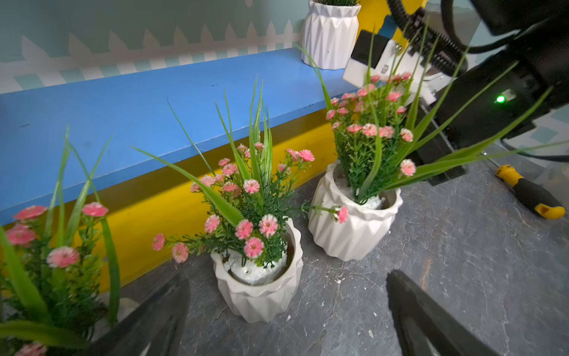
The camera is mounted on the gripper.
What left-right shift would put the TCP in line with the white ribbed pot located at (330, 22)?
For the white ribbed pot located at (330, 22): 2.6 inches to the right.
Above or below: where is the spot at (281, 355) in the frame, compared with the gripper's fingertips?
In the frame, the spot at (281, 355) is below the gripper's fingertips.
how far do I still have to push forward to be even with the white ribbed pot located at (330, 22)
I'd say 11.7 inches.
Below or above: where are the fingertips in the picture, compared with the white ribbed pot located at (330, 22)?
In the picture, the fingertips are below the white ribbed pot located at (330, 22).
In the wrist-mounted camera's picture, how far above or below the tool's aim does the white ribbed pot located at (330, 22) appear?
Looks like 5.5 inches up.
